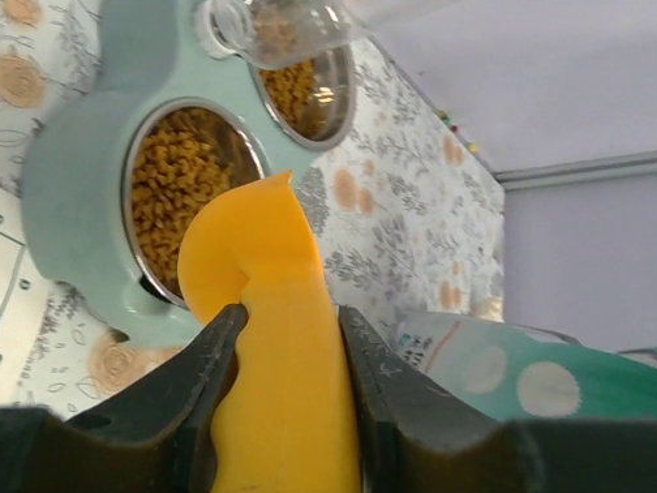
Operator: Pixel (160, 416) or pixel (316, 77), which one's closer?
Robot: The closer one is pixel (160, 416).
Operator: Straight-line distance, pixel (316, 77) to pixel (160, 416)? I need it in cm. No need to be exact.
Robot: I'd say 41 cm.
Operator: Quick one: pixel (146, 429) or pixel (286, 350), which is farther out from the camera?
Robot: Pixel (286, 350).
